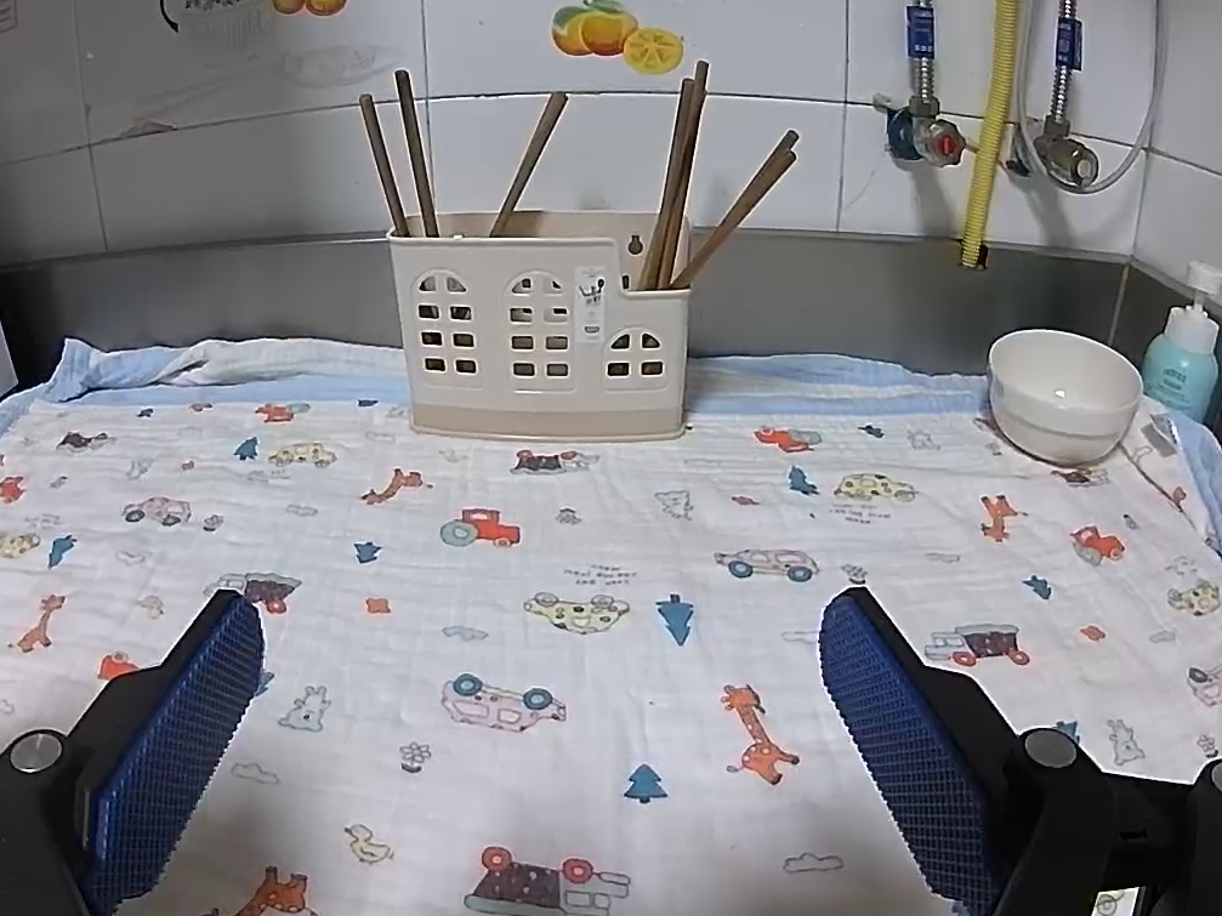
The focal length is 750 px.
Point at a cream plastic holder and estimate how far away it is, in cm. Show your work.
Position in the image: (527, 333)
Opposite edges: (402, 326), (687, 326)
Size in pixels = 687 - 402 = 285 px
Physical size ~ 18.8 cm
Depth = focal length * physical size / size in pixels = 750 * 18.8 / 285 = 49.5 cm
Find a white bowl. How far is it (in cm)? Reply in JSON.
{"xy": [1053, 415], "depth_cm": 42.1}
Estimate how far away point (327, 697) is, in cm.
31.4
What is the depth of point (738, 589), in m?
0.368
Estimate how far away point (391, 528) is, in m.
0.430
